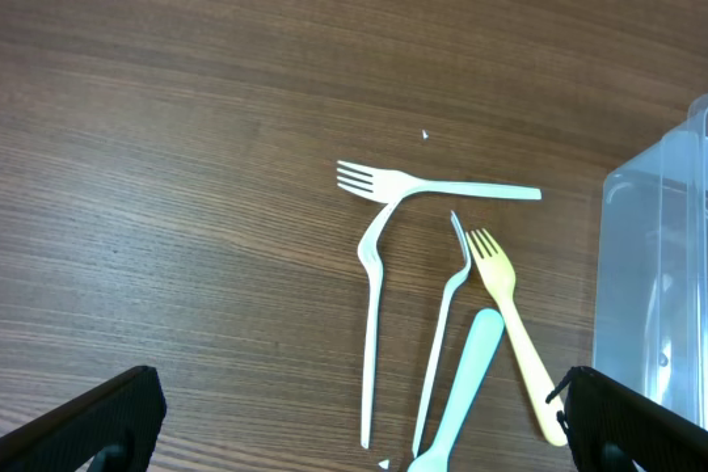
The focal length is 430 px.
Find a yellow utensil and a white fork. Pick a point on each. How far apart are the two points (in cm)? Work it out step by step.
Yellow utensil: at (492, 261), depth ≈ 31.6 cm
White fork: at (382, 185), depth ≈ 32.4 cm
Offset in the image plane ≈ 10.0 cm
Depth offset = 32.4 − 31.6 = 0.8 cm
Distance = √(offset in the image plane² + depth offset²) = √(10.0² + 0.8²) = 10.0 cm
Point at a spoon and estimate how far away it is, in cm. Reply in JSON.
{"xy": [487, 328], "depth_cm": 30.5}
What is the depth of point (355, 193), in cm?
32.1
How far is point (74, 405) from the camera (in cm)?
7.2
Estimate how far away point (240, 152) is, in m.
0.318
